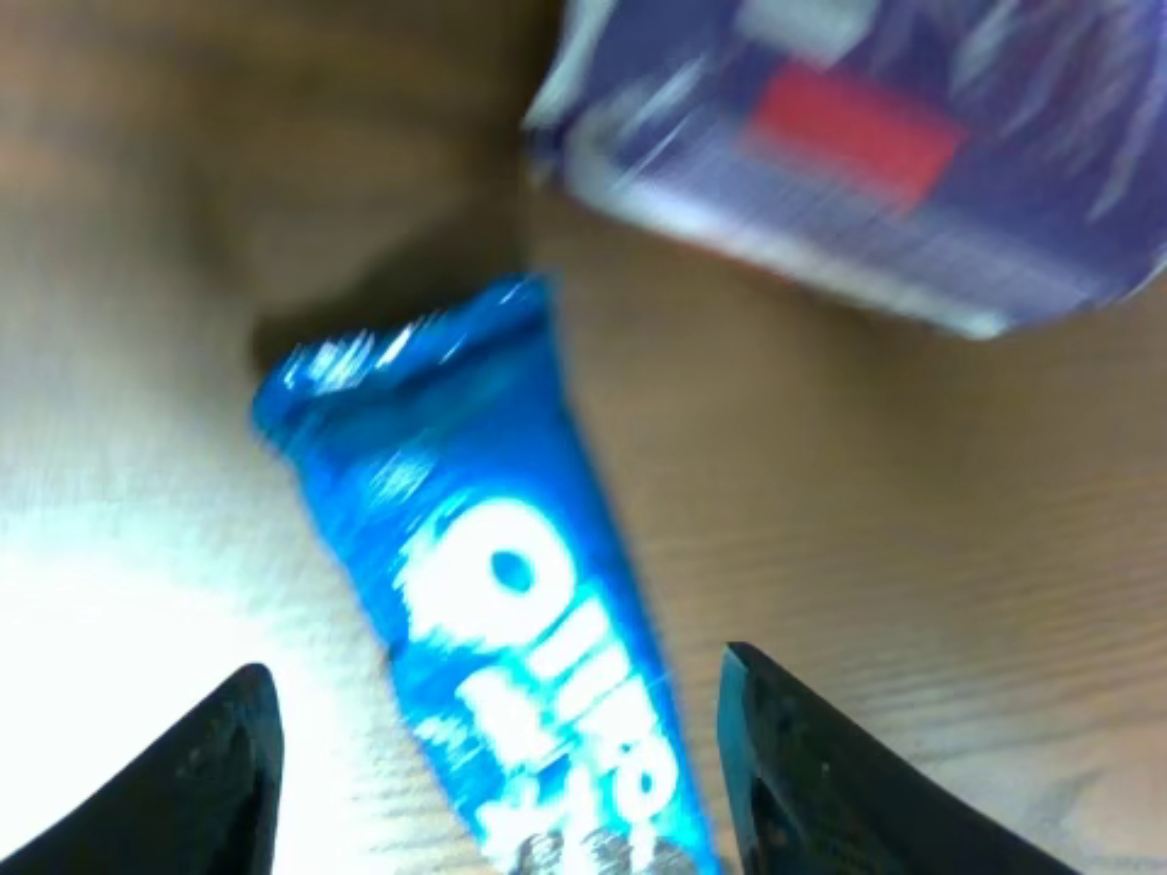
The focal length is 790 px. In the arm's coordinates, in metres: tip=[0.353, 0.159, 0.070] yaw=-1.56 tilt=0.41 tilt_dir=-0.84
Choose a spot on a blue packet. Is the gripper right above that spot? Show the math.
Blue packet: at (414, 414)
Going straight down, the gripper lands at: (392, 585)
Offset right in the picture ≈ 0.004 m
Offset up in the picture ≈ 0.031 m
Picture right, in the arm's axes = (cos(yaw), sin(yaw)) = (cos(-1.56), sin(-1.56)) = (0.011, -1.000)
Picture up, in the arm's axes = (-sin(yaw), cos(yaw)) = (1.000, 0.011)
Move = offset right * picture right + offset up * picture up = 0.004 * (0.011, -1.000) + 0.031 * (1.000, 0.011) = (0.031, -0.004) m
Goal = tip + move = (0.353, 0.159) + (0.031, -0.004) = (0.384, 0.155) m
Distance to move = sqrt(0.031^2 + (-0.004)^2) = 0.031 m
Lined up (within 0.02 m)? 0.031 >= 0.02, so no
